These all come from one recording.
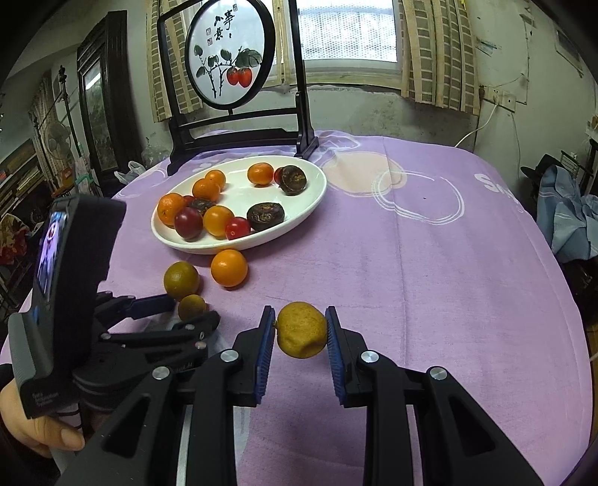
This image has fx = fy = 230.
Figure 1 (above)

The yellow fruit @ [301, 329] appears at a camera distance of 10.4 cm.
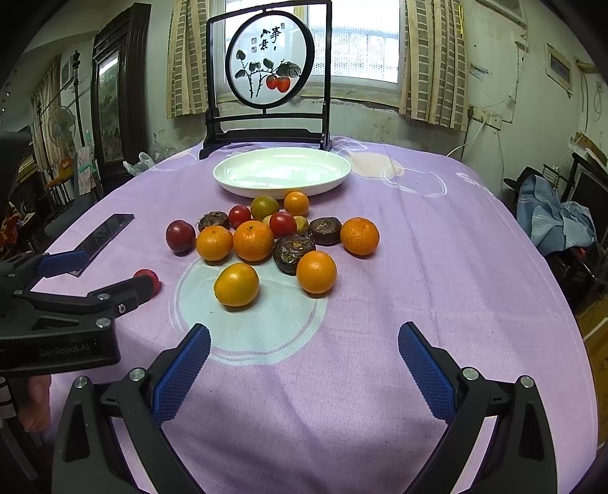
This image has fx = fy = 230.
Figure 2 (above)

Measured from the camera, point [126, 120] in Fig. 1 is 101.5 cm away.
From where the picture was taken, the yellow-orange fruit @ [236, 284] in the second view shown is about 18.7 cm away.
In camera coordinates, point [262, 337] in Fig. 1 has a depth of 9.1 cm.
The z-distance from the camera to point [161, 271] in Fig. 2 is 23.5 cm.
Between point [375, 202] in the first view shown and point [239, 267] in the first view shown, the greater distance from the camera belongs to point [375, 202] in the first view shown.
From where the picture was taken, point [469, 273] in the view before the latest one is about 19.4 cm away.
